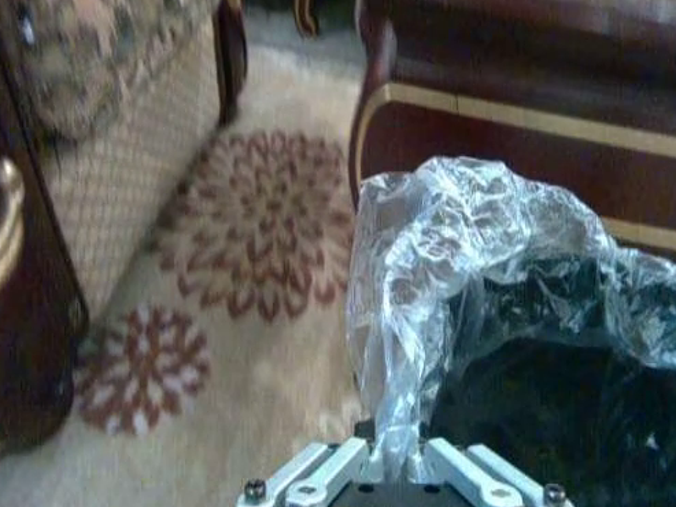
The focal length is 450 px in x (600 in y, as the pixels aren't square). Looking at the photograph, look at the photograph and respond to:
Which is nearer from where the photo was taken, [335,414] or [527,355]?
[527,355]

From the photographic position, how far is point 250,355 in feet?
2.647

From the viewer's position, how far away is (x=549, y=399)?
23.0 cm

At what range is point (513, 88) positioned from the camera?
0.495 meters

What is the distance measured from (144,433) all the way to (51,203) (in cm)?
28.5

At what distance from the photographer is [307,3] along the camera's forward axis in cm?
174.5

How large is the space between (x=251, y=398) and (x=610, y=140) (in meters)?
0.597

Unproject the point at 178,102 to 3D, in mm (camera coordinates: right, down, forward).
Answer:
(-335, -241, 976)

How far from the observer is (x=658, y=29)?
429 mm

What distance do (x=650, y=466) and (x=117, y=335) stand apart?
82.0 centimetres

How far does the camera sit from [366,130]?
54.6 centimetres

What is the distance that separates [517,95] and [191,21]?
2.061 ft

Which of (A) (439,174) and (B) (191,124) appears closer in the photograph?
(A) (439,174)

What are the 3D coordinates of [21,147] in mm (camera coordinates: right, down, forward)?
(-386, -97, 571)

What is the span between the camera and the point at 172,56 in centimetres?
85.2

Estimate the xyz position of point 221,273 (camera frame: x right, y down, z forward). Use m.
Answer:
(-0.239, 0.031, 0.934)

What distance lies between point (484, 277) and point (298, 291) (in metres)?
0.729

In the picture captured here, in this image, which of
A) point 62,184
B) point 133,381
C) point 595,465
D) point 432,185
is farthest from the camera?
point 133,381

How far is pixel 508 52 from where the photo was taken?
1.566 feet

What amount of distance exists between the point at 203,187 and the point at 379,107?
27.38 inches

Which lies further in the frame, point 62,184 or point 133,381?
point 133,381

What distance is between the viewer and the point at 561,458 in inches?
9.09

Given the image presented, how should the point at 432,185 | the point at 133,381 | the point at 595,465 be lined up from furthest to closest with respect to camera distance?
the point at 133,381 > the point at 595,465 > the point at 432,185
